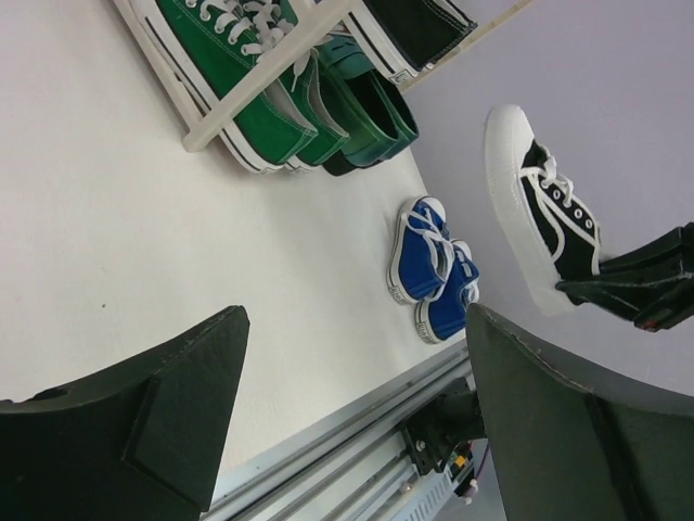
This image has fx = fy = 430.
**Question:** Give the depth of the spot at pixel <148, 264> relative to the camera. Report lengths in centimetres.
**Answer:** roughly 35.5 cm

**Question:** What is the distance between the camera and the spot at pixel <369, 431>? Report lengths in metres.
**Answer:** roughly 0.487 m

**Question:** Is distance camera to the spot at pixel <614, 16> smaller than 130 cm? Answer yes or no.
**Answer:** yes

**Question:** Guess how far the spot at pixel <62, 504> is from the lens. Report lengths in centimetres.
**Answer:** roughly 6.2 cm

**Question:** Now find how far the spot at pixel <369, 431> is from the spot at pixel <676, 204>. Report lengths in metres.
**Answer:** roughly 0.595 m

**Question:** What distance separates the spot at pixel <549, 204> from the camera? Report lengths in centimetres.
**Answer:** roughly 41.3 cm

